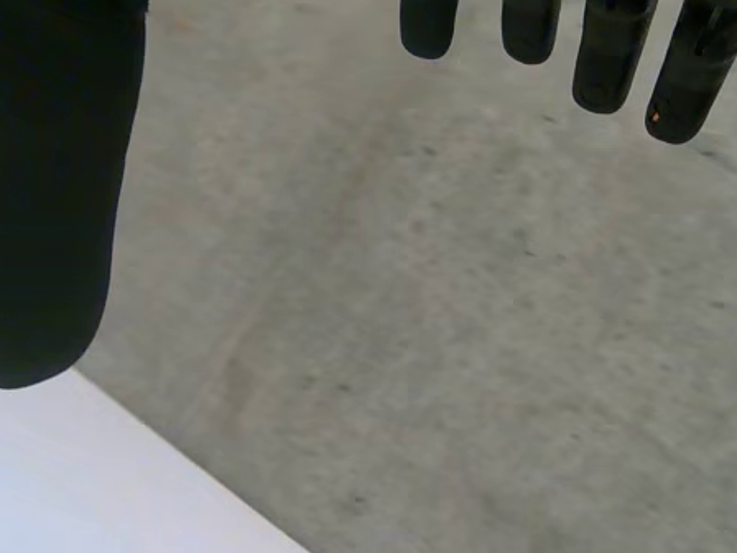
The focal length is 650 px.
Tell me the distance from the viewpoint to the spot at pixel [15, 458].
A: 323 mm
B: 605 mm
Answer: B
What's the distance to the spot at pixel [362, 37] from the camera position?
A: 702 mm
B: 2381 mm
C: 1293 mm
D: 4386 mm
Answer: A
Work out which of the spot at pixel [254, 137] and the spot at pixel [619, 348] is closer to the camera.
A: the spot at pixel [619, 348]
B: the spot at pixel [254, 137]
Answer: A
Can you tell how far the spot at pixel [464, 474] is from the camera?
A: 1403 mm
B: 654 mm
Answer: B
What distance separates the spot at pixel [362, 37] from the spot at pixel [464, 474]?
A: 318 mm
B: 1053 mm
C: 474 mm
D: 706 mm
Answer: C
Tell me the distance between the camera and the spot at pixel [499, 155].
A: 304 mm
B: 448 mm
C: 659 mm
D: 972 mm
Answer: C
